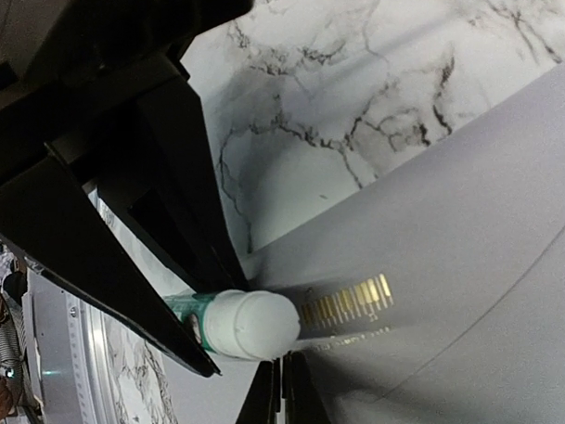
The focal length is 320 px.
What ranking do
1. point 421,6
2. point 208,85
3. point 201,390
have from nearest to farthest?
point 421,6
point 201,390
point 208,85

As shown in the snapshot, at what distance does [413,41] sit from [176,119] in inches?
3.01

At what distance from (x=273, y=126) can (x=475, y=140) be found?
0.073 metres

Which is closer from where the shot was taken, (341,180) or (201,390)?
(341,180)

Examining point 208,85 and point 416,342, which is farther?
point 208,85

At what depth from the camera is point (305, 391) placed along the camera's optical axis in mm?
71

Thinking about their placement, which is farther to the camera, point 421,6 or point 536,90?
point 421,6

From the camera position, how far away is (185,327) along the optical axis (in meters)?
0.088

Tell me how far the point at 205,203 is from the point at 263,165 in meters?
0.039

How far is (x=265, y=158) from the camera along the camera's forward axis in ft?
0.393

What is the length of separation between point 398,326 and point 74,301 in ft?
0.992

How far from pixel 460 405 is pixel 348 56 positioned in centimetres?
11.4

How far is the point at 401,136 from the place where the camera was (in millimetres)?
87

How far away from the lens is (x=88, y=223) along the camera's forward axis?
60 millimetres

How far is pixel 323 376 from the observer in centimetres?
9.1

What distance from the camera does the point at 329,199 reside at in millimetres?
100

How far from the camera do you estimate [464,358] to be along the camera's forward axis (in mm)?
67

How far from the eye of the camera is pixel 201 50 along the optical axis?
0.164 metres

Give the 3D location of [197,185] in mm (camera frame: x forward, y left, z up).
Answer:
(85, 23, 7)

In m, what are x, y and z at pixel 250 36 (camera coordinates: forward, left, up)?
(0.138, 0.015, 0.084)

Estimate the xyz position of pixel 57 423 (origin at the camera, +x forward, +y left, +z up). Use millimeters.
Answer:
(338, 348, -333)

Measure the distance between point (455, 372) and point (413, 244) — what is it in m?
0.037

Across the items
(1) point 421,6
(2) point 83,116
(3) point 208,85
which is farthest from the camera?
(3) point 208,85
